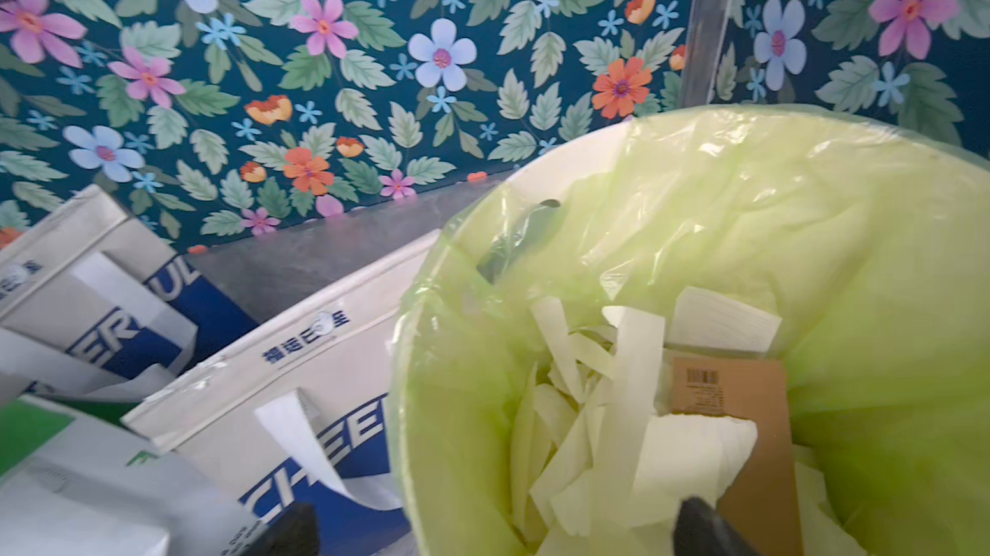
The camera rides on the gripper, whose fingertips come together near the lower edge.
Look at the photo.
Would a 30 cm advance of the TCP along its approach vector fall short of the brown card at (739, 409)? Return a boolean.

False

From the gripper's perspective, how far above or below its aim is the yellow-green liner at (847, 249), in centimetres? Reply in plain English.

Looking through the wrist camera, the vertical separation between the gripper's forward line and the yellow-green liner at (847, 249) is 0.5 cm up.

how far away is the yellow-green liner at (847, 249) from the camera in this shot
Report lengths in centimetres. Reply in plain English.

The distance between the lens and the yellow-green liner at (847, 249) is 21.2 cm.

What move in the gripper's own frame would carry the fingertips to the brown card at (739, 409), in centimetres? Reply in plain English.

Using the gripper's own axes, the move from the fingertips to the brown card at (739, 409) is 17.1 cm to the right, 11.7 cm down and 16.4 cm forward.

